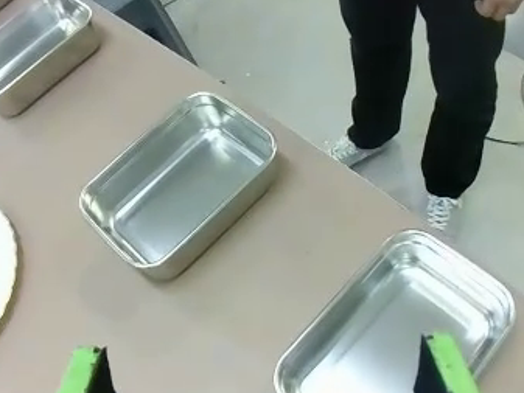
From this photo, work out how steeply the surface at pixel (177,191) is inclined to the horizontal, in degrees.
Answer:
1°
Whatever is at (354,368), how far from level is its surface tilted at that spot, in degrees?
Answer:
2°
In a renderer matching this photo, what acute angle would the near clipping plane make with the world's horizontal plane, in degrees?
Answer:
31°
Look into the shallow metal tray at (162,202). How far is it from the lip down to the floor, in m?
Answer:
0.053 m
